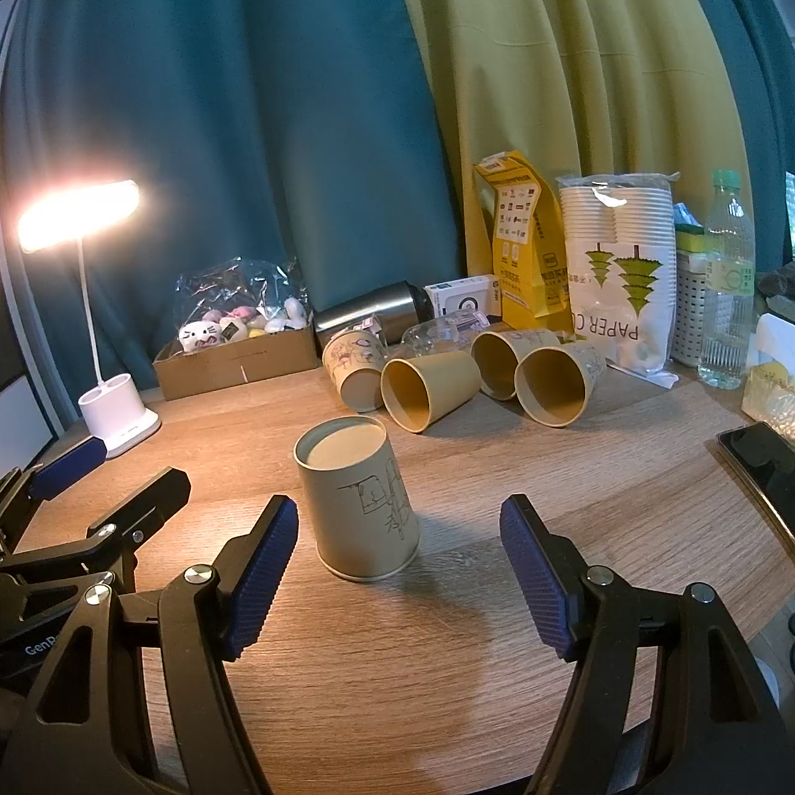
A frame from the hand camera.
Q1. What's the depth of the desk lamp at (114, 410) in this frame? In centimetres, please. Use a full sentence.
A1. The desk lamp at (114, 410) sits 41.0 centimetres from the camera.

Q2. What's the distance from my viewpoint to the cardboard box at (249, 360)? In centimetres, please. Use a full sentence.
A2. Measured from the camera, the cardboard box at (249, 360) is 52.6 centimetres away.

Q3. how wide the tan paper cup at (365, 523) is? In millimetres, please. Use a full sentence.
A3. The true width of the tan paper cup at (365, 523) is 58 millimetres.

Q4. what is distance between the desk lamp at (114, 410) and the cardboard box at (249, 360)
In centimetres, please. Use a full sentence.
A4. The Euclidean distance from the desk lamp at (114, 410) to the cardboard box at (249, 360) measures 21.9 centimetres.

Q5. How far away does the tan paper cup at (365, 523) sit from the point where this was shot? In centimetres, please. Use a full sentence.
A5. The distance from the camera to the tan paper cup at (365, 523) is 20.2 centimetres.

